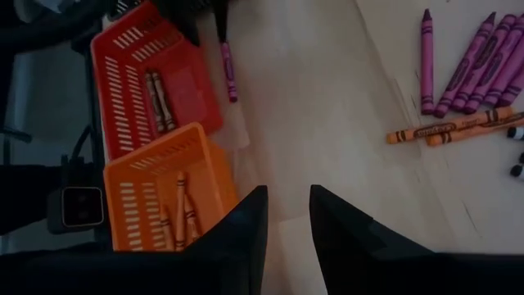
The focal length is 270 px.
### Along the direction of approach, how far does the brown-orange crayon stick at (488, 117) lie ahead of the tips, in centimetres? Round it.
Roughly 9 centimetres.

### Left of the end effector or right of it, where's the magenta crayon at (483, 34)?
Right.

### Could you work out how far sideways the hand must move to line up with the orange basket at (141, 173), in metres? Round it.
Left: 0.14 metres.

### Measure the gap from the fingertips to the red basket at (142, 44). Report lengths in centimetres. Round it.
Roughly 29 centimetres.

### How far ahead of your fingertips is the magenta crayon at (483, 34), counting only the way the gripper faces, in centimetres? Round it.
Roughly 13 centimetres.

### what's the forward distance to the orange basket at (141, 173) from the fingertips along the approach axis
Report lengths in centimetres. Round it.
Roughly 15 centimetres.

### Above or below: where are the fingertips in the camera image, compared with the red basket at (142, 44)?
Below.

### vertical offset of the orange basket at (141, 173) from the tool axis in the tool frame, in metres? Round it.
Down: 0.06 metres.

